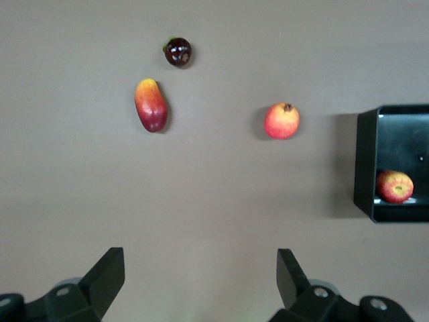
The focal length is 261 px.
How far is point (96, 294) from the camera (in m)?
0.117
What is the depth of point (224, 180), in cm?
64.6
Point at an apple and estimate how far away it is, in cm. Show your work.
Pixel: (395, 187)
Edges: (395, 171), (395, 203)
Size in pixels = 203 − 171 = 32 px
Real size ≈ 7.1 cm
Depth = focal length × real size ÷ size in pixels = 261 × 7.1 ÷ 32 = 57.9 cm
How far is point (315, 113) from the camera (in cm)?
61.1
